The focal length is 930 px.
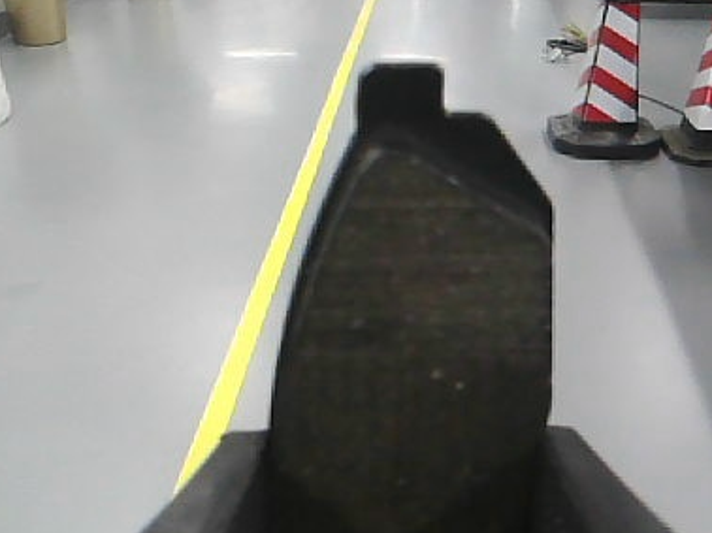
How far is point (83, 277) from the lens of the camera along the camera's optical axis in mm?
2401

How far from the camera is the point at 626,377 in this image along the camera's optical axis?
77.87 inches

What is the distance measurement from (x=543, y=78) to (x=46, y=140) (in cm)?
201.4

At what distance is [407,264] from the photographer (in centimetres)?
11.6

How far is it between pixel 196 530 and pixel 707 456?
181.0cm

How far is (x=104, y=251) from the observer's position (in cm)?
252.9

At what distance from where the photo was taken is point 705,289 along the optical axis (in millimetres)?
2309

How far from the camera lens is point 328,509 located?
0.385 ft

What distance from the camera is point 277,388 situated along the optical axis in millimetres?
119

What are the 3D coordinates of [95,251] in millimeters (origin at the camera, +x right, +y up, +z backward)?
(-695, 40, -2530)

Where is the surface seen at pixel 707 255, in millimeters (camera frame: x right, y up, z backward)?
(943, 30, -2473)

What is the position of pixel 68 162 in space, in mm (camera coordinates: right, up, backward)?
(-939, 339, -3109)

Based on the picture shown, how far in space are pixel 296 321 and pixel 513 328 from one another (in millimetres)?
27

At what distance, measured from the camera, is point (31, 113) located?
3.572m

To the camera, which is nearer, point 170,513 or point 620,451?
point 170,513

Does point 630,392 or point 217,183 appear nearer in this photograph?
point 630,392

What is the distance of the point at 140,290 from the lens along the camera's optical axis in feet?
7.661

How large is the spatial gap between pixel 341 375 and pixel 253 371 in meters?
1.902

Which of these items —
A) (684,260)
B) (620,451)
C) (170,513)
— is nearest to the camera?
(170,513)

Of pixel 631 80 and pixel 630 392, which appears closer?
pixel 630 392

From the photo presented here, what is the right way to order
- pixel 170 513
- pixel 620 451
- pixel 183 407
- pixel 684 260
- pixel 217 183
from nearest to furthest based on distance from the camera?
pixel 170 513 < pixel 620 451 < pixel 183 407 < pixel 684 260 < pixel 217 183

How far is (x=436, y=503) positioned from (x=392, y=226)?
0.035 meters

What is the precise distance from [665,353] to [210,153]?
1.729 m
